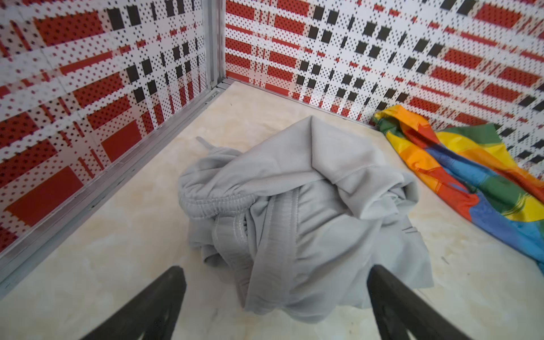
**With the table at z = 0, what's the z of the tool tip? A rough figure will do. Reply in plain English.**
The tool tip's height over the table is 13 centimetres.

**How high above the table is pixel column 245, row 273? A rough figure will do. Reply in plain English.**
Pixel column 245, row 273 is 2 centimetres above the table.

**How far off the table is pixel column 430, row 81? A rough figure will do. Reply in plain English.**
Measured up from the table, pixel column 430, row 81 is at 11 centimetres.

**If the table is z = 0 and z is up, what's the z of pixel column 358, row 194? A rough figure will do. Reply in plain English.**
Relative to the table, the height of pixel column 358, row 194 is 12 centimetres.

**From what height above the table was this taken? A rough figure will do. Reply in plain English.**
The camera is 23 centimetres above the table.

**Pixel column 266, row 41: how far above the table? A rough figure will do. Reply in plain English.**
Measured up from the table, pixel column 266, row 41 is at 9 centimetres.

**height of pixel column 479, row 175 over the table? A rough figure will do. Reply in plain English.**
Relative to the table, the height of pixel column 479, row 175 is 4 centimetres.

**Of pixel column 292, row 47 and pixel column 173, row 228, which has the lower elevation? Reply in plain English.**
Of pixel column 292, row 47 and pixel column 173, row 228, pixel column 173, row 228 is lower.

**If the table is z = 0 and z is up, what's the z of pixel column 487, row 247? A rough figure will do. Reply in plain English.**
Relative to the table, the height of pixel column 487, row 247 is 0 centimetres.

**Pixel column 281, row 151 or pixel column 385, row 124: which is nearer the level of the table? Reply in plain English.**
Of pixel column 281, row 151 and pixel column 385, row 124, pixel column 385, row 124 is lower.

